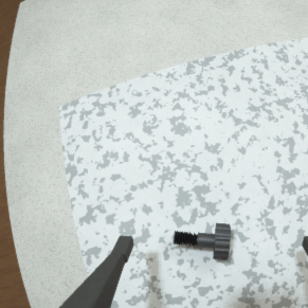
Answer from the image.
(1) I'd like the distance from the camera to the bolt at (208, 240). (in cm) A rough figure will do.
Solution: about 15 cm
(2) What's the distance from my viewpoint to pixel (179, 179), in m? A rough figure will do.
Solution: about 0.18 m
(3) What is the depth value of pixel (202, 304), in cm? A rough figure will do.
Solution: about 15 cm
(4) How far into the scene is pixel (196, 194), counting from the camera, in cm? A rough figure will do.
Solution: about 18 cm
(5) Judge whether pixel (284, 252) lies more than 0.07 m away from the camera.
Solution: yes
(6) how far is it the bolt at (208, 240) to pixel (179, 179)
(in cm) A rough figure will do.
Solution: about 5 cm
